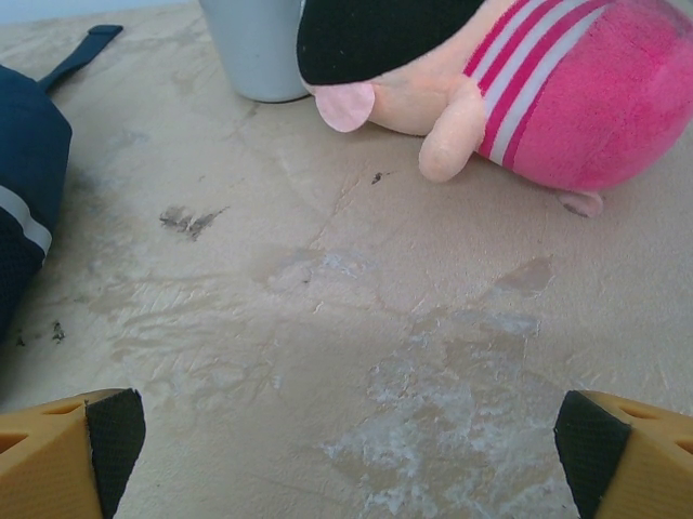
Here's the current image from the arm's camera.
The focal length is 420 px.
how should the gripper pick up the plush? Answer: Close gently around its soft body and let the fabric compress rather than pinching the small limbs.
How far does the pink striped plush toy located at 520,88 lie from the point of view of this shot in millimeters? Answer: 166 mm.
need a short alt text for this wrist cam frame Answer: Two gripper fingers over a worn, stained beige surface with a plush toy, a pale container and a dark blue fabric item near the edges.
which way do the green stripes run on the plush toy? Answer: The plush has no green stripes; its stripes are white and pink.
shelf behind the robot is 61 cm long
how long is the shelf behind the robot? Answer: 61 cm
